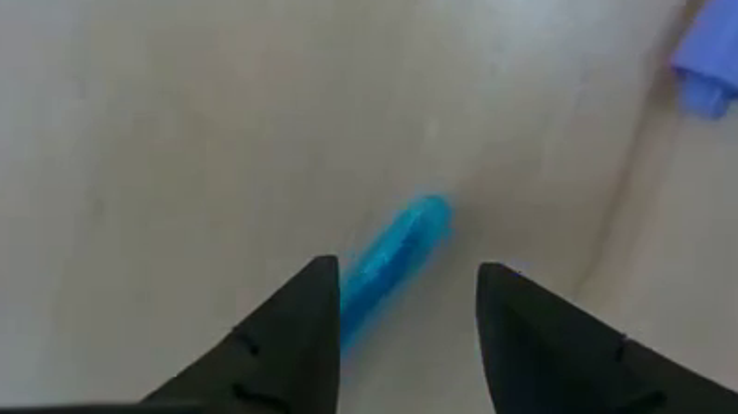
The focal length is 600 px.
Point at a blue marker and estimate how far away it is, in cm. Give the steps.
Position in the image: (383, 268)
Endpoints: (363, 250), (402, 284)
Span in pixels = √((402 - 363)² + (284 - 250)²) = 52 px
True span ≈ 1.1 cm
Distance = focal length × true span / span in pixels = 600 × 1.1 / 52 = 12.7 cm
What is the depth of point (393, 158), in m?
0.126
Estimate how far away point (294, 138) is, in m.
0.125
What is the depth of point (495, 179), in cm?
12.6
